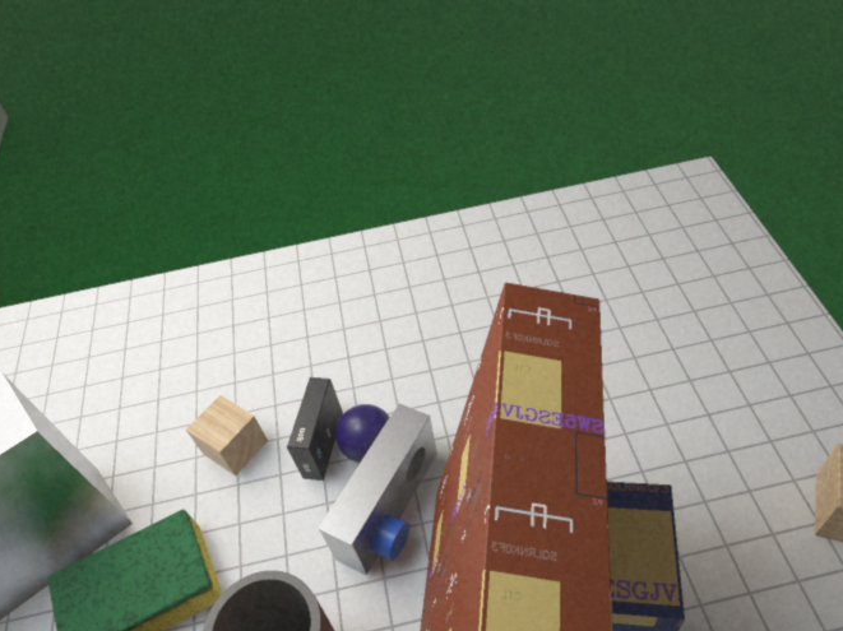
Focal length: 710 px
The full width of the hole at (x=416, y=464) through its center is 26 millimeters.
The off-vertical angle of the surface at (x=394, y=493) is 0°.
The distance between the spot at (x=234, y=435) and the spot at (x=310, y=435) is 61 millimeters.
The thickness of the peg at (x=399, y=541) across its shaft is 26 millimeters.
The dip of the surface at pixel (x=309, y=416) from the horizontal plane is 0°.
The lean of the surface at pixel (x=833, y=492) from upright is 2°.
